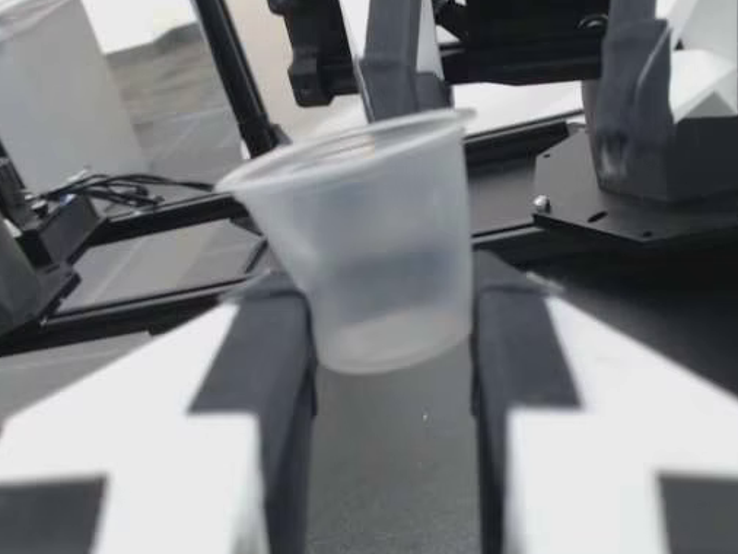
nearer to lens (the spot at (617, 286) / the spot at (595, 366)) = spot at (595, 366)
farther one between the spot at (21, 77) and the spot at (433, 427) = spot at (21, 77)
the spot at (697, 206) depth value (cm) = 50
the spot at (218, 54) depth (cm) = 72
